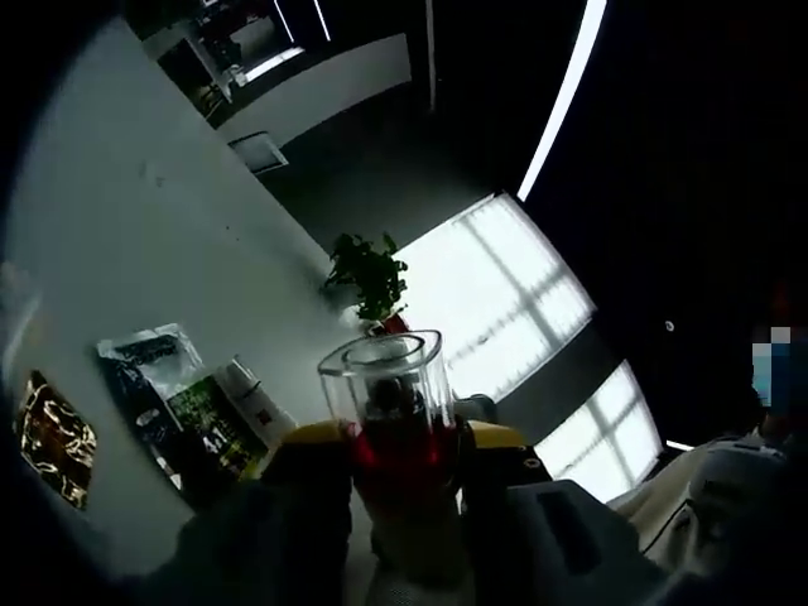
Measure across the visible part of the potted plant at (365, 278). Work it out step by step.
True span ≈ 32.7 cm
Edge pixels: (365, 319), (366, 241)
Span in the image = √((366 − 365)² + (319 − 241)²) = 78 px
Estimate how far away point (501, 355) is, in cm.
244.2
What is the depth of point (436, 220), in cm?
266.4
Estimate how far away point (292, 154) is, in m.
2.826
